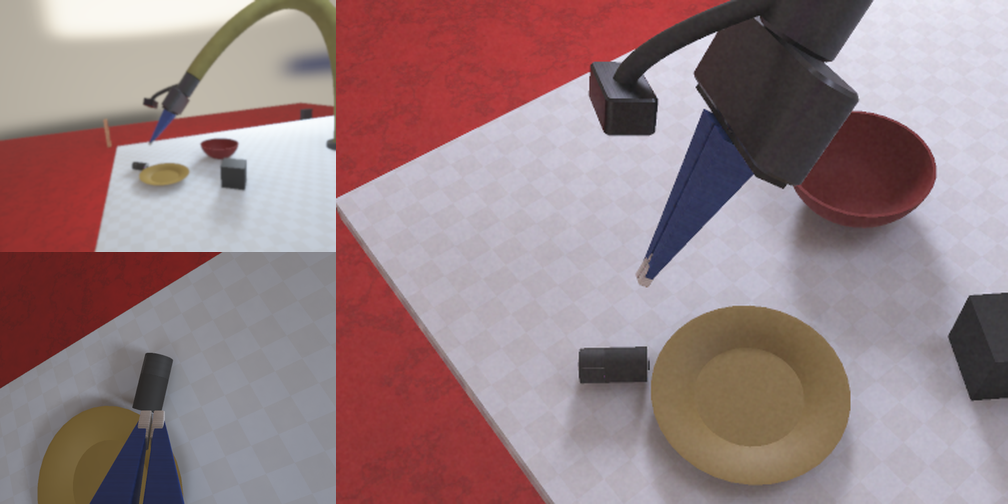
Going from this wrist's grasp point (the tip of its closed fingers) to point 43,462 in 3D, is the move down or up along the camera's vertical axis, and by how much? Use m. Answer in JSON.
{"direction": "down", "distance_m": 0.061}

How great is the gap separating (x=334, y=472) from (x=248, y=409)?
0.231ft

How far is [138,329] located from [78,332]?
1.005 meters

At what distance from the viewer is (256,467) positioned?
0.543 feet

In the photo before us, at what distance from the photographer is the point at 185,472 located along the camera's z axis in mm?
180

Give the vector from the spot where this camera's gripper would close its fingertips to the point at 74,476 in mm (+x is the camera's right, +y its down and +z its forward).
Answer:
(-83, 75, 88)

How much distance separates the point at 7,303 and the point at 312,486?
5.516 feet

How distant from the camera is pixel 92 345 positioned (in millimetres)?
233

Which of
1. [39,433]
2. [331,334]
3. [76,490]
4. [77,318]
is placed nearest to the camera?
[331,334]

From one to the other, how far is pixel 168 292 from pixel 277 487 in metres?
0.198

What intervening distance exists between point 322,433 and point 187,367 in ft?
0.379

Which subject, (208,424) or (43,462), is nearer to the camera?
(208,424)

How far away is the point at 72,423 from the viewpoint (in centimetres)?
20.6

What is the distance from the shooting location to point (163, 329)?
0.693ft

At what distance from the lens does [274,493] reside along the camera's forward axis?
0.159m

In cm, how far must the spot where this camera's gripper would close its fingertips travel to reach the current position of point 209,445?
8.3

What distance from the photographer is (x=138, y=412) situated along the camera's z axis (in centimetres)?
20.3

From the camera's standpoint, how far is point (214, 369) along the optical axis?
0.189m

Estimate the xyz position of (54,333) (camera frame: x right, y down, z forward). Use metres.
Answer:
(-0.615, -0.244, 1.150)

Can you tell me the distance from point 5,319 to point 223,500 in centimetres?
159.0

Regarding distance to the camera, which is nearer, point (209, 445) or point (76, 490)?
point (209, 445)

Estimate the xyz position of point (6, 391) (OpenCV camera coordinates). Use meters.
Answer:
(-0.198, 0.016, 0.259)

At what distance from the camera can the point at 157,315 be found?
21.6 cm

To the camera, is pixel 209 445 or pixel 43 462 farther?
pixel 43 462

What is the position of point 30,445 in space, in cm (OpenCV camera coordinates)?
(-15.2, 7.5, 23.4)

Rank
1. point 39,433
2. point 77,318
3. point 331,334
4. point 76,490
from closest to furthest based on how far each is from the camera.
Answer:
point 331,334 < point 76,490 < point 39,433 < point 77,318

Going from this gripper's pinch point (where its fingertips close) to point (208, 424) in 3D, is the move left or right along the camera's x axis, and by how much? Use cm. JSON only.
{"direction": "right", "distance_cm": 4.3}
